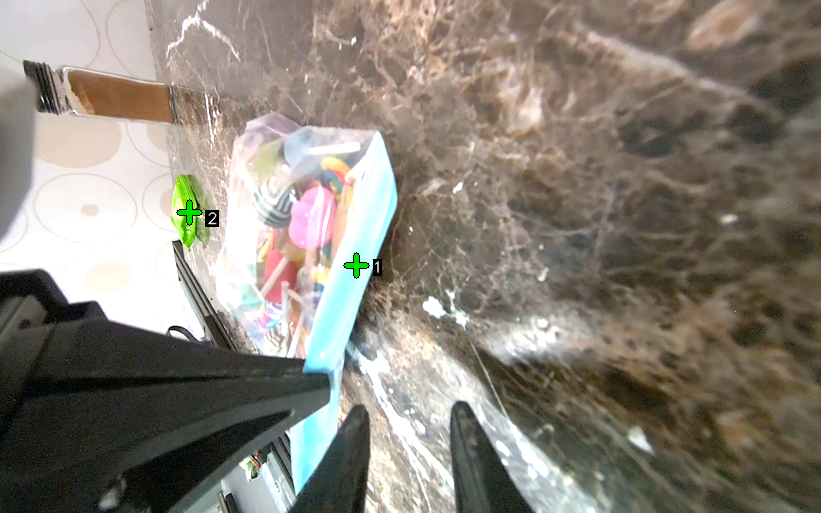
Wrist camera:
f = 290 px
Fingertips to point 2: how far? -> 379 mm
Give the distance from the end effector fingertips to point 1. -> 50 mm
